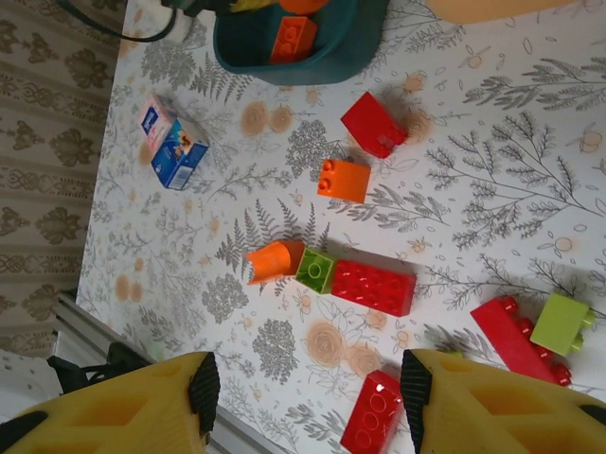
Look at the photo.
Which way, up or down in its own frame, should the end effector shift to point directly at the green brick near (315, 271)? Move the gripper down.
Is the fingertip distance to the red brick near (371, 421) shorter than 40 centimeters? Yes
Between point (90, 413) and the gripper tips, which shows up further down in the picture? Point (90, 413) is further down in the picture.
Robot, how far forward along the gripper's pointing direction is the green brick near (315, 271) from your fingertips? The green brick near (315, 271): 21.0 centimeters.
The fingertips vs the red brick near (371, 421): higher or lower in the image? In the image, the fingertips appear higher than the red brick near (371, 421).
